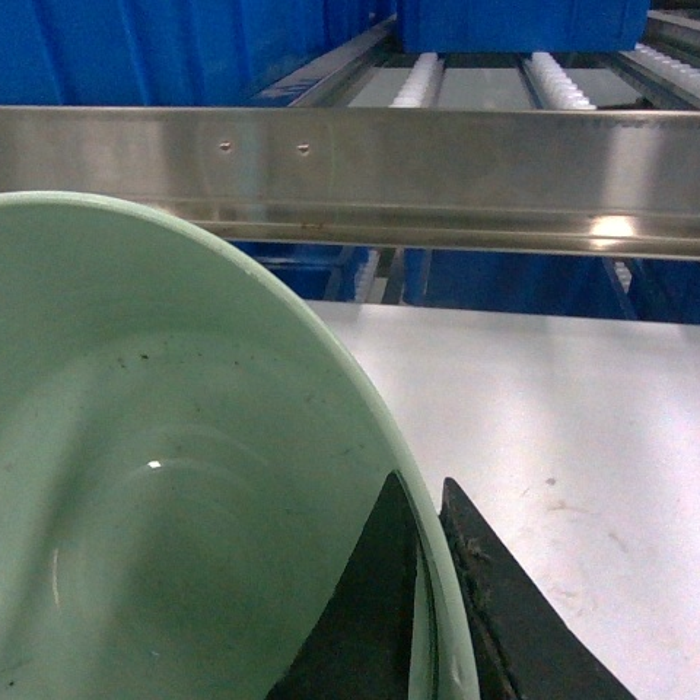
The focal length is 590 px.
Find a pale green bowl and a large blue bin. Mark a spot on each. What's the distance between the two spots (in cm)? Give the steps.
Pale green bowl: at (143, 452), depth ≈ 12.0 cm
Large blue bin: at (432, 25), depth ≈ 82.6 cm
Offset across the image ≈ 51.3 cm
Depth offset = 82.6 - 12.0 = 70.6 cm
Straight-line distance = √(offset across the image² + depth offset²) = √(51.3² + 70.6²) = 87.3 cm
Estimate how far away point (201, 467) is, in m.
0.117
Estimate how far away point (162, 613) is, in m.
0.115
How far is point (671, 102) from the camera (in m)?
0.674
